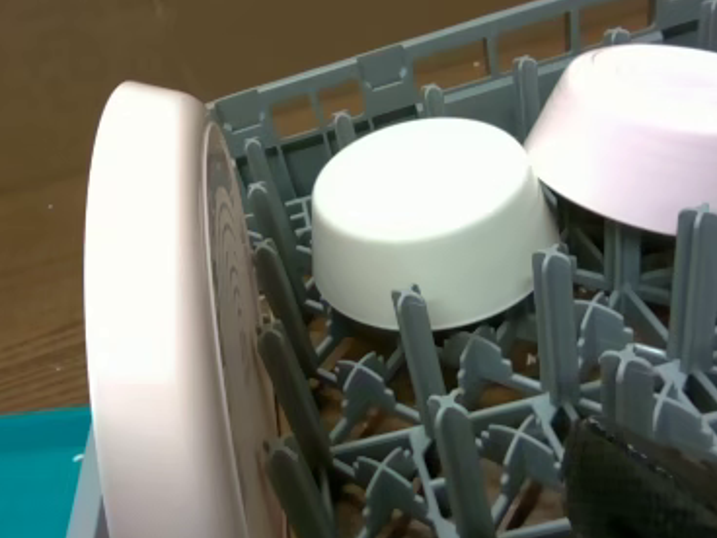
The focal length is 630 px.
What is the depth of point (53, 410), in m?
0.371
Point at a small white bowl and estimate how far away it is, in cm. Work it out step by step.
Position in the image: (431, 213)
Edges: (312, 224), (554, 224)
Span in the image = 554 - 312 = 242 px
Real span ~ 10.4 cm
Depth = focal length * real span / span in the image = 630 * 10.4 / 242 = 27.1 cm
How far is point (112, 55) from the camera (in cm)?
59.9
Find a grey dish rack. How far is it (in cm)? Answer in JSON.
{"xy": [698, 363], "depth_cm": 25.0}
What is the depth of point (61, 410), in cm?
34.6
